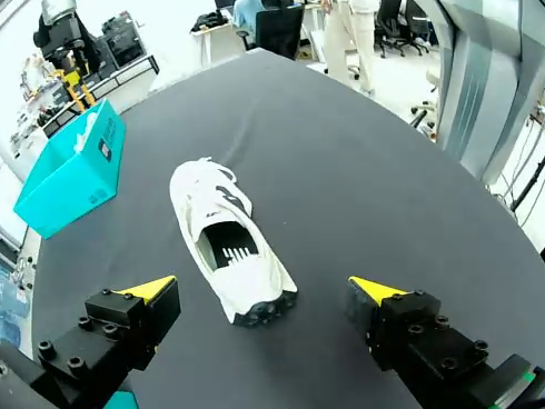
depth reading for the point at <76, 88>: 66.1 inches
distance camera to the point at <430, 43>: 109.1 inches
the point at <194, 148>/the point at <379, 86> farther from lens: The point at <379, 86>
